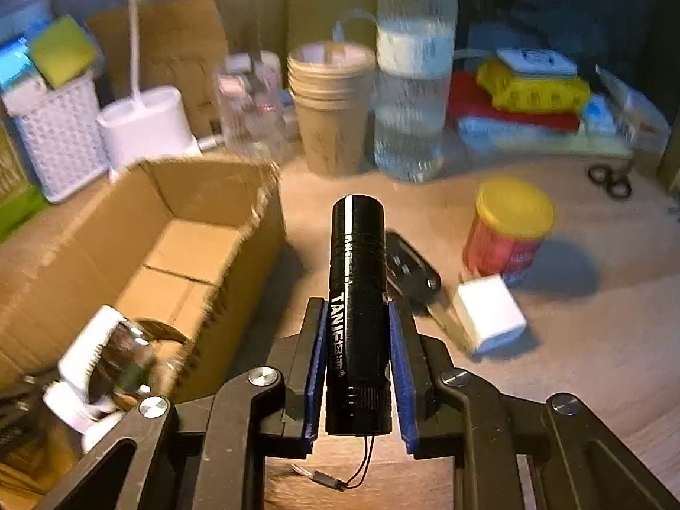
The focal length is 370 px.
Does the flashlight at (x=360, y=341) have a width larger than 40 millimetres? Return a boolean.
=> False
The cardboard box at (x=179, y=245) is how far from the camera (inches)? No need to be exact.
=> About 11 inches
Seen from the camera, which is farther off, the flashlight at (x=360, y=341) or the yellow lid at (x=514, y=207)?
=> The yellow lid
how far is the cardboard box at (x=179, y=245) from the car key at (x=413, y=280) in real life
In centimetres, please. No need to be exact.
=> About 18 centimetres
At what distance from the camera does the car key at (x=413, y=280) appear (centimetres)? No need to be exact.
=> About 24 centimetres
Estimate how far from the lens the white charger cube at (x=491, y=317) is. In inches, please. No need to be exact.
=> About 8 inches
